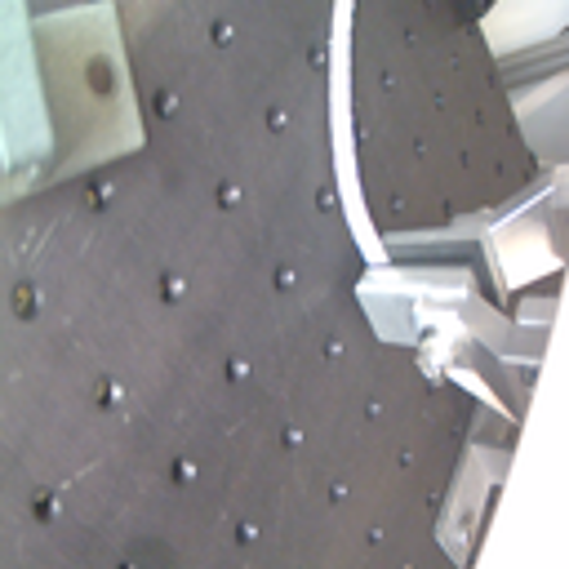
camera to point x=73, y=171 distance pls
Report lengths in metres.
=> 0.099 m.
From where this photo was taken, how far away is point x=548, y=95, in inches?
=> Estimated at 36.0 in.
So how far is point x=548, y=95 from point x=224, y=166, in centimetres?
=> About 104.0 cm apart.
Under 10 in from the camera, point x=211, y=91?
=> Yes
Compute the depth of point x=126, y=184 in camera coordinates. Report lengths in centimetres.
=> It's roughly 11.0 cm from the lens.
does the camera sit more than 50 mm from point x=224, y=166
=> Yes
